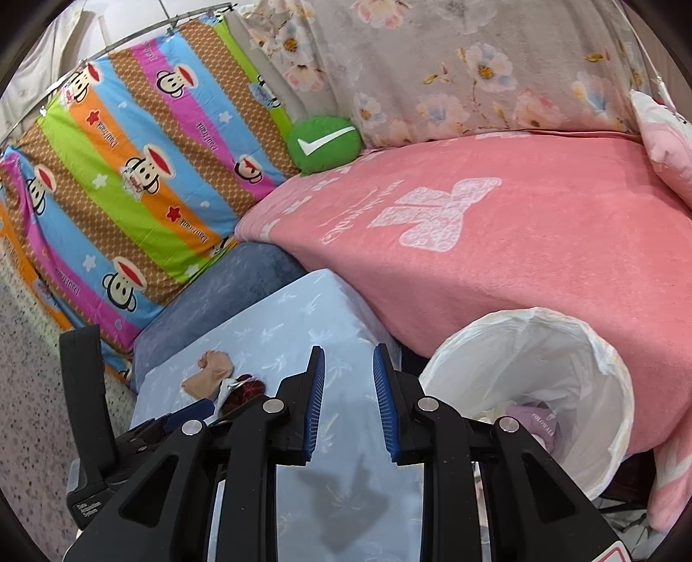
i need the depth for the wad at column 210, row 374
~41.4 centimeters.

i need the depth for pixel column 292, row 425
~7.5 centimeters.

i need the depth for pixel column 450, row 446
~6.1 centimeters.

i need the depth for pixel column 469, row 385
~34.4 centimeters.

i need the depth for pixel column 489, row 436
~6.7 centimeters.

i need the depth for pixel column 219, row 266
~103.0 centimeters.

